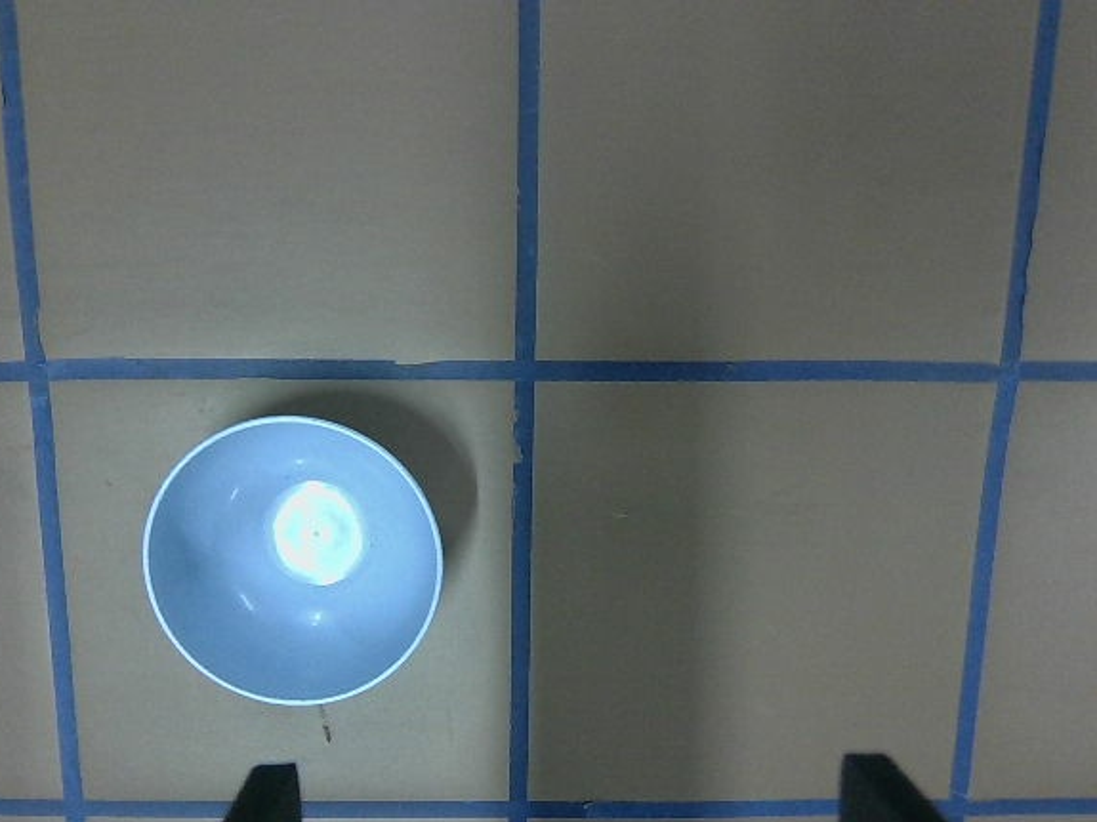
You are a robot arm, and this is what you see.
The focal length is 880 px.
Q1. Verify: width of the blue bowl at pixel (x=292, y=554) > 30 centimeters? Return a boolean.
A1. false

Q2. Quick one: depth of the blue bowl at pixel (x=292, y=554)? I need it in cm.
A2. 45.2

